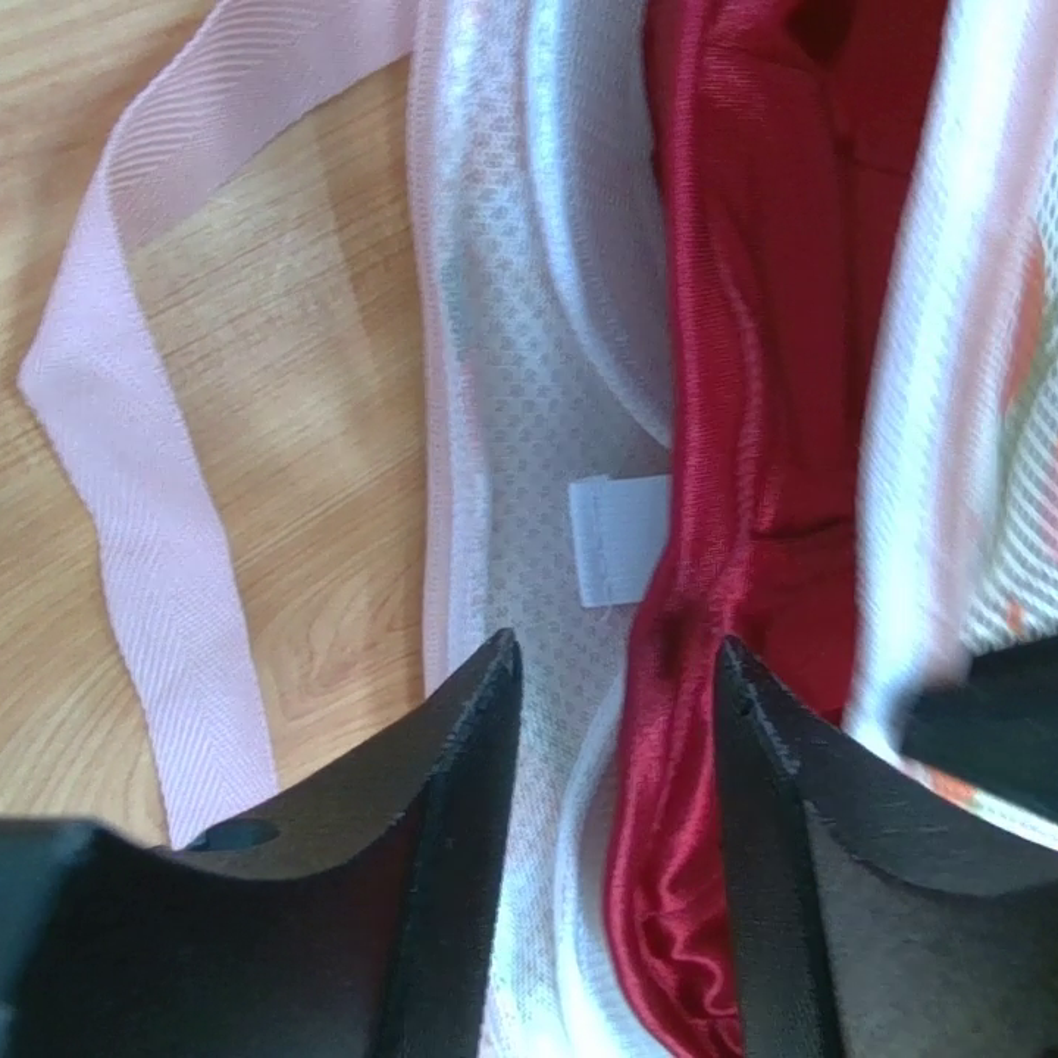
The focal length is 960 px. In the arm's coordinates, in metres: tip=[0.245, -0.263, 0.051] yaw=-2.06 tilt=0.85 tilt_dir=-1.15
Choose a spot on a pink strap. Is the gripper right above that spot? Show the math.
Pink strap: at (276, 53)
Where the gripper would land: (526, 612)
Offset right in the image ≈ -0.035 m
Offset up in the image ≈ 0.089 m
Image right, in the arm's axes = (cos(yaw), sin(yaw)) = (cos(-2.06), sin(-2.06)) = (-0.470, -0.883)
Image up, in the arm's axes = (-sin(yaw), cos(yaw)) = (0.883, -0.470)
Move = offset right × image right + offset up × image up = -0.035 × (-0.470, -0.883) + 0.089 × (0.883, -0.470) = (0.095, -0.011) m
New position = tip + move = (0.245, -0.263) + (0.095, -0.011) = (0.340, -0.274) m
Distance to move = √(0.095² + (-0.011)²) = 0.096 m
Lined up (within 0.02 m)? 0.096 ≥ 0.02, so no
